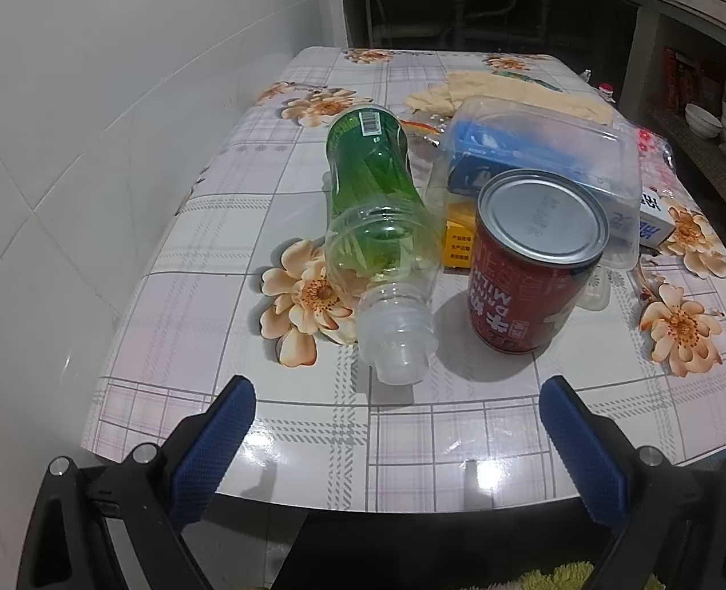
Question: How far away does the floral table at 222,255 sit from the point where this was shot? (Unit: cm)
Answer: 27.2 cm

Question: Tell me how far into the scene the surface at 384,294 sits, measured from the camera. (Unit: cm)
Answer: 17.2 cm

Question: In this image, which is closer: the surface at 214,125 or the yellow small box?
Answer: the yellow small box

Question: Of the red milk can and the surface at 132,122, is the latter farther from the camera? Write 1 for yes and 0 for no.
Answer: 1

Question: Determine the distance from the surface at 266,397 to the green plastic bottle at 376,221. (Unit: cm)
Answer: 12.2 cm

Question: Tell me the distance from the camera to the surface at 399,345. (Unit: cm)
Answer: 16.1 cm

